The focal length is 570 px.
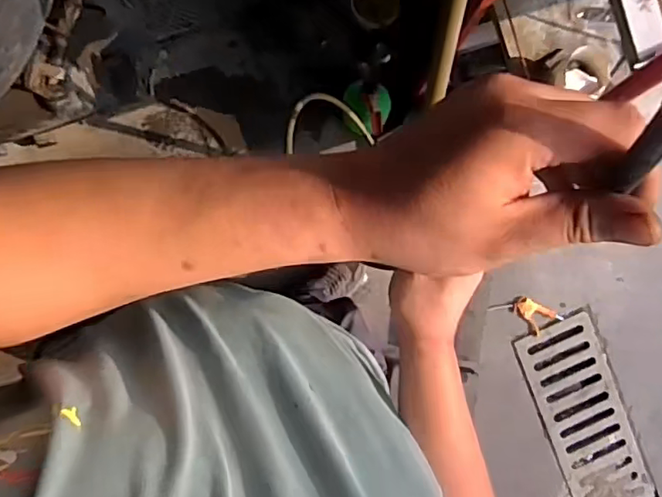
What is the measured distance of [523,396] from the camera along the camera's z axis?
1594 mm

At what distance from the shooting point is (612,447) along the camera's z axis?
1.66 m

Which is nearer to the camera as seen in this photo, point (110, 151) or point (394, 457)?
point (394, 457)

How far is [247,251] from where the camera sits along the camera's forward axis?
0.27 m

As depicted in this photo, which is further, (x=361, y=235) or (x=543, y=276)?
(x=543, y=276)

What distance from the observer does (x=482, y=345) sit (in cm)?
152.8

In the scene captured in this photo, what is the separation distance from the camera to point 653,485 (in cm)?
170.7

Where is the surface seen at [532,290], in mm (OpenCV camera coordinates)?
(587, 121, 1596)

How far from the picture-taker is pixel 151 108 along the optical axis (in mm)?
1498

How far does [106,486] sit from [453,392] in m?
0.35

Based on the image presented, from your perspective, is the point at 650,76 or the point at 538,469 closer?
the point at 650,76

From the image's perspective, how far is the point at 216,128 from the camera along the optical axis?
149.6 cm

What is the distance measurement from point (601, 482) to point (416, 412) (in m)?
1.51

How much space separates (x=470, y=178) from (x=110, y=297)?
19.5 cm

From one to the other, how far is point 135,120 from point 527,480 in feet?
4.82

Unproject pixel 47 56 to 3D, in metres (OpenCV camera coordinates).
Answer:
(-0.429, -0.297, 0.951)

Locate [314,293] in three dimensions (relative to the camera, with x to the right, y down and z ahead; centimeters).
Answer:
(-3.3, 10.8, 140.5)

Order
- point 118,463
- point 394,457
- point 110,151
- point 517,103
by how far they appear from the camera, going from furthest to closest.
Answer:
point 110,151, point 394,457, point 118,463, point 517,103

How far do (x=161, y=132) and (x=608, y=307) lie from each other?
132.4 centimetres

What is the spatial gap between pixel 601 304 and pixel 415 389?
1.30 metres

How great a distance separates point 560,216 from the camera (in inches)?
9.23

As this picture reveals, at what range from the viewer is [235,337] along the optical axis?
0.41m

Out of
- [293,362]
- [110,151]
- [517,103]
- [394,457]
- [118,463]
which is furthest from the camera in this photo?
[110,151]
